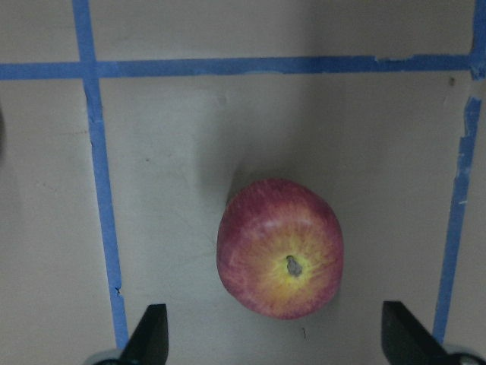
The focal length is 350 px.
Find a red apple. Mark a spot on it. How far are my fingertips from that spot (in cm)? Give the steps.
Where the fingertips would meet: pixel (272, 310), depth: about 16.0 cm
Red apple: pixel (279, 258), depth: about 18.4 cm
Ahead = object depth - fingertip depth = 18.4 - 16.0 = 2.4 cm
Right of the fingertips: about 0.5 cm
Down from the fingertips: about -1.9 cm
Total distance = sqrt(ahead^2 + right^2 + down^2) = sqrt(2.4^2 + 0.5^2 + (-1.9)^2) = 3.1 cm
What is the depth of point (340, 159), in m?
0.229
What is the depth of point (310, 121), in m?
0.223
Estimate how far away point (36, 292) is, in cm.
25.5
